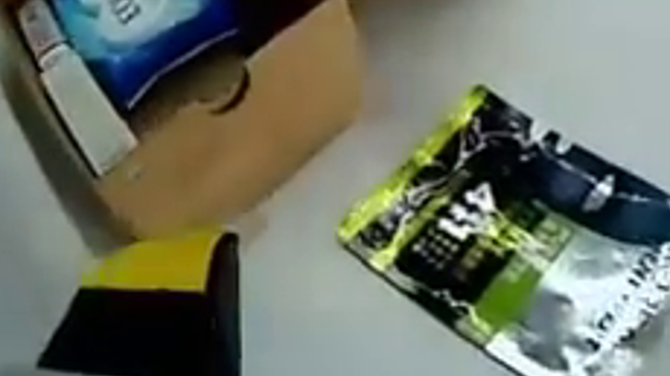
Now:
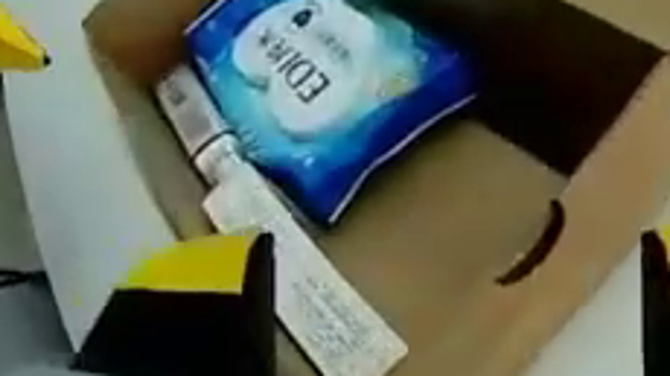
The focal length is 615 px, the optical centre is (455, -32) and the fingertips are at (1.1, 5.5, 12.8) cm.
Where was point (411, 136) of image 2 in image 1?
[191, 54]
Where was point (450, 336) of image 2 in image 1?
[159, 132]
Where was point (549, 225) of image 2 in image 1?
[241, 83]
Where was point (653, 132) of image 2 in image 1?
[323, 45]
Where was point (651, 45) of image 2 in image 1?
out of view
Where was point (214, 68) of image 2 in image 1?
out of view
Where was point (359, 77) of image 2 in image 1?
[161, 8]
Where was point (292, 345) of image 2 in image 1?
[71, 142]
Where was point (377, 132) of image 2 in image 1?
[166, 47]
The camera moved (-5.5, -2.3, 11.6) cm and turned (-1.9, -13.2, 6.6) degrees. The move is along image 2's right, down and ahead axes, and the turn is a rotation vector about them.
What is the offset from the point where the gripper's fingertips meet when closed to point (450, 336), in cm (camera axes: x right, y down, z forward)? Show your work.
Same point in image 1: (159, 132)
Lens distortion: too large to triangulate
Depth: about 14.1 cm
Right of the camera: about -0.1 cm
Down from the camera: about 9.7 cm
Offset = (right, down, depth) - fingertips = (-0.1, 9.7, 14.1) - (1.1, 5.5, 12.8) = (-1.2, 4.2, 1.3) cm
Between the fingers? no
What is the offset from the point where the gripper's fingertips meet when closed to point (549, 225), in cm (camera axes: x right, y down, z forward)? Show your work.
Same point in image 1: (241, 83)
Lens distortion: large, but it has little effect on this depth
With the camera's turn undone = (241, 83) rotated by (1.9, 13.2, -6.6) degrees = (403, 72)
Parallax in y = 72 - 225 = -153 px
Pixels from centre = 72 - (-32) = 104 px
Depth = (focal length * move down - pixels from centre * move ahead) / parallax = (615 * (-2.3) - 104 * 11.6) / (-153) = (-1414.5 - 1206.4) / (-153) = -2620.9 / (-153) = 17.1 cm
Right of the camera: about 2.8 cm
Down from the camera: about 7.7 cm
Offset = (right, down, depth) - fingertips = (2.8, 7.7, 17.1) - (1.1, 5.5, 12.8) = (1.7, 2.2, 4.3) cm
Between the fingers? no
